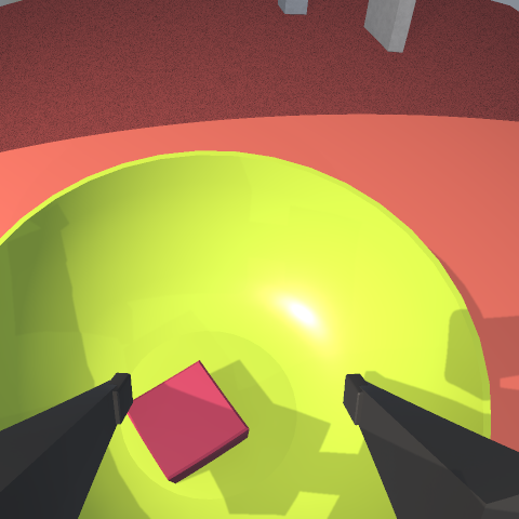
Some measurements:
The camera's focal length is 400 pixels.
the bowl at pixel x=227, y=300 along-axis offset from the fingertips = 2 inches.
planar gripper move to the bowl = Left: 0 inches and up: 1 inch.
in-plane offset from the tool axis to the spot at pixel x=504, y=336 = Right: 6 inches and up: 0 inches.
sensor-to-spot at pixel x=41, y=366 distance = 6 inches.
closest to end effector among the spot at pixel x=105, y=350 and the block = The block.
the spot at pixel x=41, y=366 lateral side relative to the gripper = Left.
